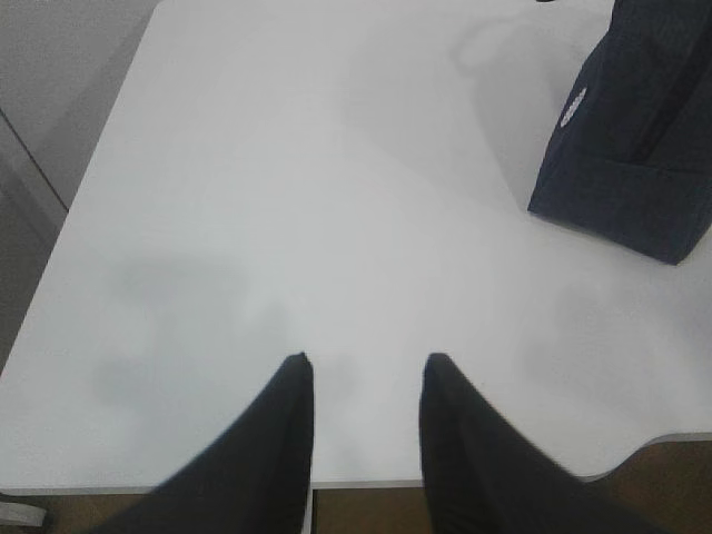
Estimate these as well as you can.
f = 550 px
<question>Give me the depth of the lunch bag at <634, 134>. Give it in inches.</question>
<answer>Maybe 10.8 in.</answer>
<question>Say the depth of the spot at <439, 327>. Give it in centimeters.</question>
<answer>I'd estimate 30.7 cm.</answer>
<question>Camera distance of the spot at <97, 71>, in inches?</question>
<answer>Looks like 21.7 in.</answer>
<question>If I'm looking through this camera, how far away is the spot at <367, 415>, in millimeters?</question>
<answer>Roughly 279 mm from the viewpoint.</answer>
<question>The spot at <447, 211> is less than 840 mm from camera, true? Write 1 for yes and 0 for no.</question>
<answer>1</answer>
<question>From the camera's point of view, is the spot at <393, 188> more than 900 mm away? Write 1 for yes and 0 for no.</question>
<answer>0</answer>
